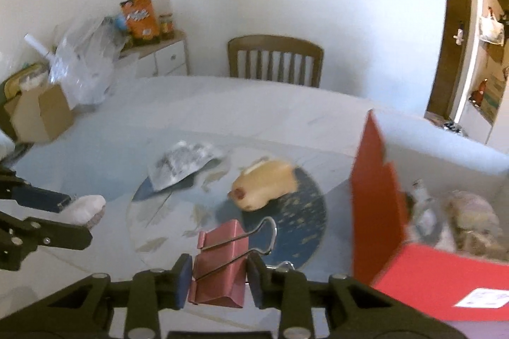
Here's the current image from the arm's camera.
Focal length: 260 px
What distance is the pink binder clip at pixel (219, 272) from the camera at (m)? ~0.130 m
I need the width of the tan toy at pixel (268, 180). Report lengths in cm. ~4.4 cm
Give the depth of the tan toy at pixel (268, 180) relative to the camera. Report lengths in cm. ~28.9 cm
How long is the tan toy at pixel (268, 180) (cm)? ~8.2 cm
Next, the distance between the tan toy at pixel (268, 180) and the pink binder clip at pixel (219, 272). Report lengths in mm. ~177 mm
